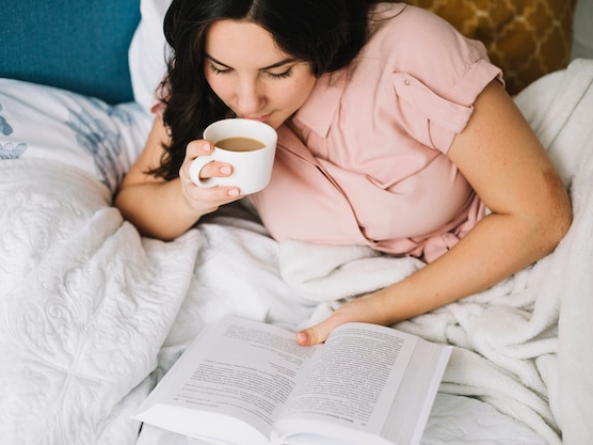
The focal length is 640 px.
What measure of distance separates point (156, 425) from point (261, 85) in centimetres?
57

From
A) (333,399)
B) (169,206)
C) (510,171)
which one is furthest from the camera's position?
(169,206)

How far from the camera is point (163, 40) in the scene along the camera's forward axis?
1412mm

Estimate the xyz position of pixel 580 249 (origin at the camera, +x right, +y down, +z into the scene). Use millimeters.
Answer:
(470, 44, 1066)

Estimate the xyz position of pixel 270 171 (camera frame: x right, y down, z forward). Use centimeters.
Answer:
(-4, -9, 106)

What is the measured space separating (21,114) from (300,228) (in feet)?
1.98

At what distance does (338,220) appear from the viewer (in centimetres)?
128

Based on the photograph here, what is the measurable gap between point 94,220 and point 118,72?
50 centimetres

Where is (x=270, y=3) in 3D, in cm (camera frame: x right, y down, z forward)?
(-4, -33, 97)

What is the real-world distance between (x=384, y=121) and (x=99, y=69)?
73 cm

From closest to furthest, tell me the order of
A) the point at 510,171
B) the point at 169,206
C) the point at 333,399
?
the point at 333,399 → the point at 510,171 → the point at 169,206

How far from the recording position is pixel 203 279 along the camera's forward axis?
4.17ft

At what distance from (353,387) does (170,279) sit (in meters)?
0.43

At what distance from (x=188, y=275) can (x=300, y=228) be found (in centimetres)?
25

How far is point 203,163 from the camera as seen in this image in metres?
1.01

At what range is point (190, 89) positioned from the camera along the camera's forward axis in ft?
3.96

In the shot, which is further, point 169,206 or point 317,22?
point 169,206

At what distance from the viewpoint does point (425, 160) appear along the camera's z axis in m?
1.19

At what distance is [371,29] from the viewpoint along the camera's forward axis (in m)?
1.16

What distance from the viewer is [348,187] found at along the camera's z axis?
126 centimetres

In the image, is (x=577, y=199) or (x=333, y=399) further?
(x=577, y=199)

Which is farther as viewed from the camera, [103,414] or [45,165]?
[45,165]

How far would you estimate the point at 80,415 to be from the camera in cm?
95
